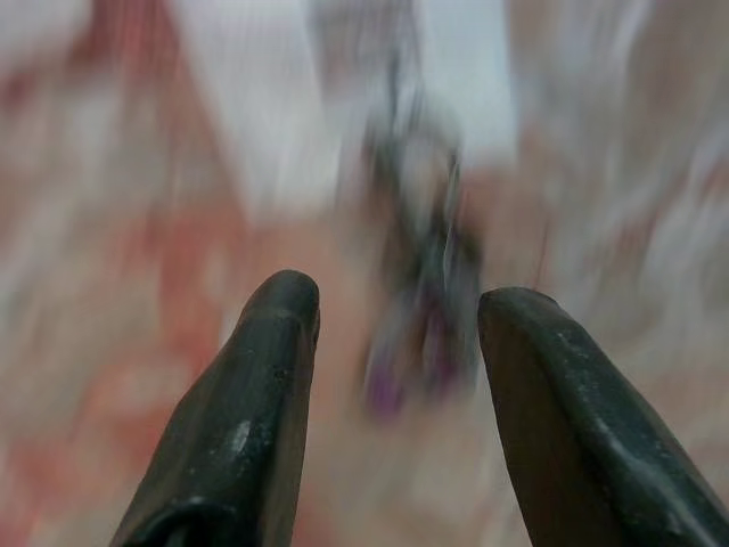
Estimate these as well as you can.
Could you estimate how far pixel <316, 254> is from the camera?
A: 708 mm B: 162 mm C: 339 mm D: 78 mm
B: 162 mm
From the camera's point of view, is pixel <23, 38> more than 46 mm away?
A: No B: Yes
B: Yes
Find out if pixel <124, 329> is farther than 200 mm from the camera
A: No B: Yes
A: No
please estimate depth for pixel <623, 127>
A: 493 mm B: 308 mm C: 193 mm
C: 193 mm
How far is pixel <107, 133> from where the picture was taken?
A: 65 mm B: 248 mm C: 486 mm D: 127 mm
D: 127 mm
As seen in the photo, which lies farther from the camera: pixel <10, 375> or pixel <490, 238>?
A: pixel <490, 238> B: pixel <10, 375>
A: pixel <490, 238>
